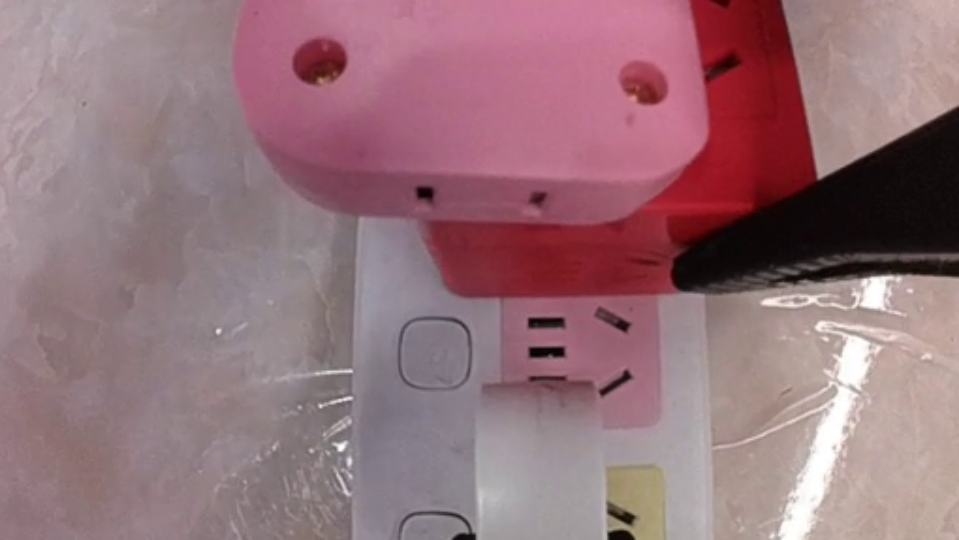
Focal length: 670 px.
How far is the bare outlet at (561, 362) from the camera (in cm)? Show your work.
True size ≈ 3.3 cm
Edges: (503, 362), (660, 362)
Size in the image = 660 − 503 = 157 px
Depth = focal length × true size ÷ size in the image = 670 × 3.3 ÷ 157 = 14.1 cm
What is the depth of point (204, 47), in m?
0.194
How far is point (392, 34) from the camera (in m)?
0.068
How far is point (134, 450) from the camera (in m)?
0.158
